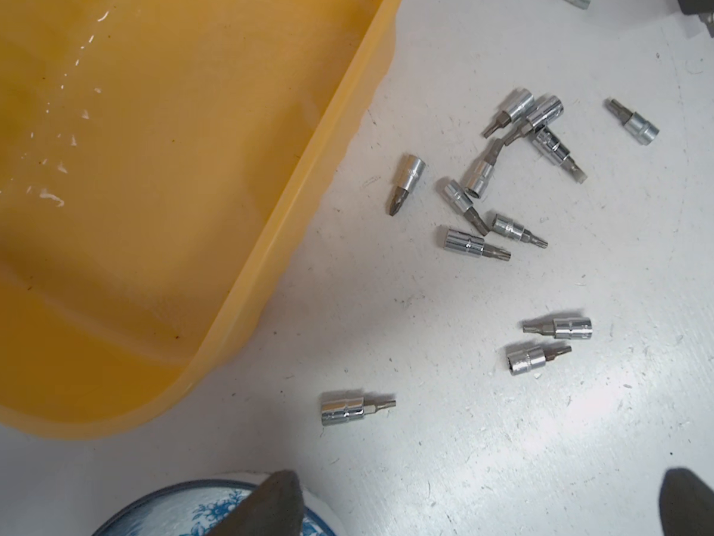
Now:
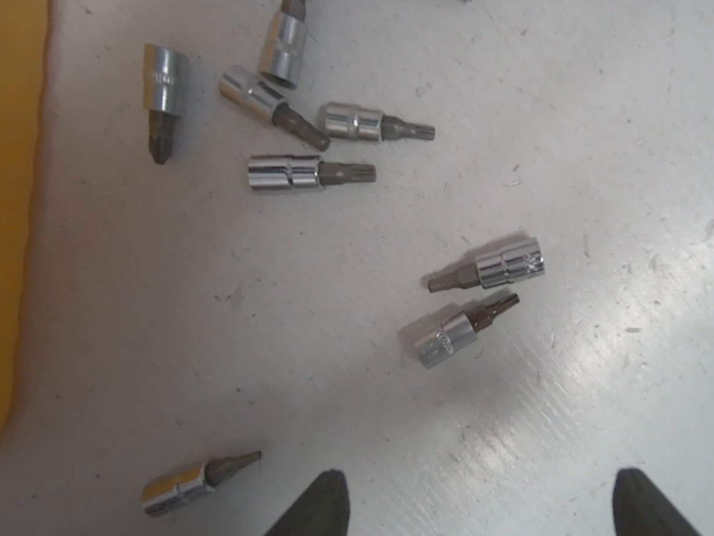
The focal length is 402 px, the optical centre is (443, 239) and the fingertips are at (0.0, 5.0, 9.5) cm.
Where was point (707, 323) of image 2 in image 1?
[668, 393]
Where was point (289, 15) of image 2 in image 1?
[488, 162]
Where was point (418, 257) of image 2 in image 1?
[518, 310]
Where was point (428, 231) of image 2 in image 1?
[528, 297]
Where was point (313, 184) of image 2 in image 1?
[479, 252]
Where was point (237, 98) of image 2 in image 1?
[448, 194]
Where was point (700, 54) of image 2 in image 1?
[689, 245]
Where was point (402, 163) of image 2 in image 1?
[523, 255]
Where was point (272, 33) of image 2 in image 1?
[476, 167]
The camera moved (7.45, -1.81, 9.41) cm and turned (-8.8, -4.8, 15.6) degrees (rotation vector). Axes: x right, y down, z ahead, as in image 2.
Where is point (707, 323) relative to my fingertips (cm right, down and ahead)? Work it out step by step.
In image 1: (668, 393)
Lens distortion: small, but non-square pixels can throw off triangulation
Depth ≈ 13.4 cm
Right of the camera ≈ 8.8 cm
Down from the camera ≈ 2.6 cm
From the fingertips = (right, down, depth) − fingertips = (8.8, 2.6, 13.4) − (0.0, 5.0, 9.5) = (8.8, -2.4, 3.9) cm
Would closing now pinch that exact spot? no
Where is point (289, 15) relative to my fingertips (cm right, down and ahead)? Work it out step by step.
In image 1: (488, 162)
Lens distortion: small
Corrected for the turn = (488, 162) rotated by (8.8, 4.8, -15.6) degrees = (493, 80)
Shift in x = 493 − 289 = 204 px
Pixels from centre = 493 − 443 = 50 px
Depth = (focal length × move right − pixels from centre × move ahead) ÷ shift = (402 × 7.45 − 50 × 9.41) ÷ 204 = (2994.9 − 470.5) ÷ 204 = 2524.4 ÷ 204 = 12.4 cm
Right of the camera ≈ -4.8 cm
Down from the camera ≈ -6.5 cm
From the fingertips = (right, down, depth) − fingertips = (-4.8, -6.5, 12.4) − (0.0, 5.0, 9.5) = (-4.8, -11.5, 2.9) cm
Would closing now pinch that exact spot? no
